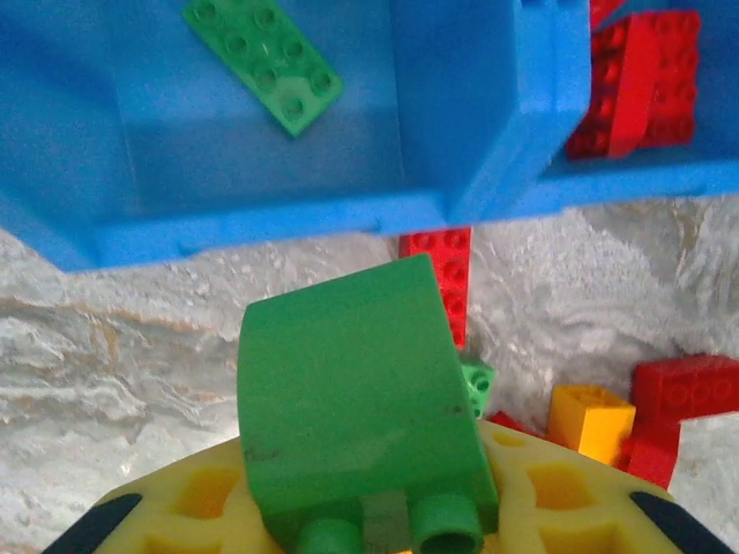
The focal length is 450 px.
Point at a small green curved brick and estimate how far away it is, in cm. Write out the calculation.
Location: (249, 34)
Endpoints: (238, 74), (292, 24)
Size in pixels = √((292 - 238)² + (74 - 24)²) = 74 px
True size ≈ 3.1 cm
Distance = focal length × true size / size in pixels = 450 × 3.1 / 74 = 18.9 cm
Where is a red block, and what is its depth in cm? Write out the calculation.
Location: (673, 391)
Endpoints: (682, 360), (690, 418)
Size in pixels = √((690 - 682)² + (418 - 360)²) = 59 px
True size ≈ 3.5 cm
Distance = focal length × true size / size in pixels = 450 × 3.5 / 59 = 26.7 cm
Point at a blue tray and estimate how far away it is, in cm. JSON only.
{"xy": [142, 156], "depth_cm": 20.2}
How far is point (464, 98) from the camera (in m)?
0.148
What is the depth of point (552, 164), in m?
0.229
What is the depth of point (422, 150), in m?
0.195
